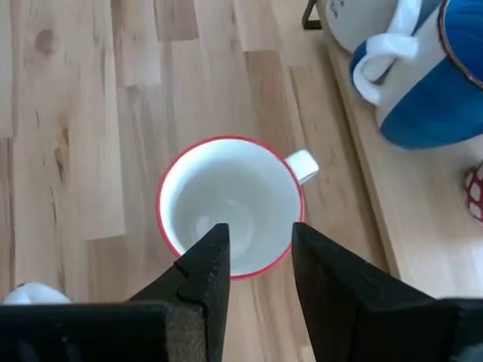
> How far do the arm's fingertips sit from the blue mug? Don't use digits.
Sixteen centimetres
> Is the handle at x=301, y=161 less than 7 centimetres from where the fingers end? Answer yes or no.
No
